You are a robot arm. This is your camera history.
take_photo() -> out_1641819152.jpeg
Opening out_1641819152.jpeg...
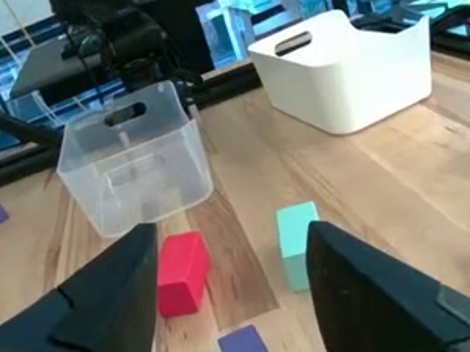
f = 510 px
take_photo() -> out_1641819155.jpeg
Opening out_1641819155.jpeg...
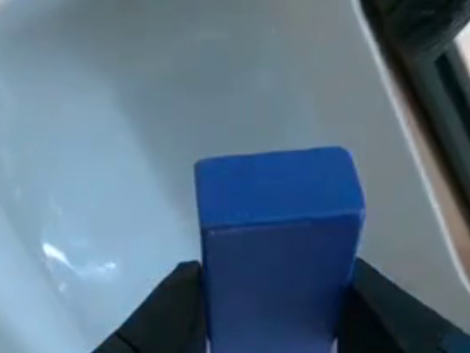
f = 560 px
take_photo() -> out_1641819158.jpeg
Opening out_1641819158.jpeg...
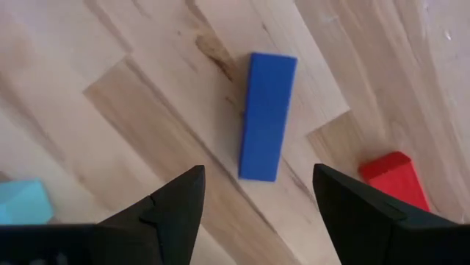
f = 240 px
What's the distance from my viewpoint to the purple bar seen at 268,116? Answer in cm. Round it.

14

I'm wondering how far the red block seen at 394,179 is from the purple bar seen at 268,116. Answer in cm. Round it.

9

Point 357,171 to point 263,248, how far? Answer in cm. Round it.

9

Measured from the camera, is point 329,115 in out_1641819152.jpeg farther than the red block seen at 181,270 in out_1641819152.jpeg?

yes

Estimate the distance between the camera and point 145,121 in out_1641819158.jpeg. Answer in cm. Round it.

15

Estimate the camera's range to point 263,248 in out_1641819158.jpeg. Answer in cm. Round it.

19

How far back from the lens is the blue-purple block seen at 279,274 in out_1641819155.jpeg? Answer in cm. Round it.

9

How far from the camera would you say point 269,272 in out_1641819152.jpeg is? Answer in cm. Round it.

38

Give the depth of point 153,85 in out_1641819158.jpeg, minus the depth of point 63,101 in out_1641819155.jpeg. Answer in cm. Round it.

-6

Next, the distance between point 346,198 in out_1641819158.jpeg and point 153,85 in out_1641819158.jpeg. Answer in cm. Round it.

12

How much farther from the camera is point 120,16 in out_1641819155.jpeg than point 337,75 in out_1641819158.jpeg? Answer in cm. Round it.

6

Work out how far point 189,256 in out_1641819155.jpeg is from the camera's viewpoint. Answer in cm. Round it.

23

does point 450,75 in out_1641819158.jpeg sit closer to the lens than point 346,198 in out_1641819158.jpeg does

no

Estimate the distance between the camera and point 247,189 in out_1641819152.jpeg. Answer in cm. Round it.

50

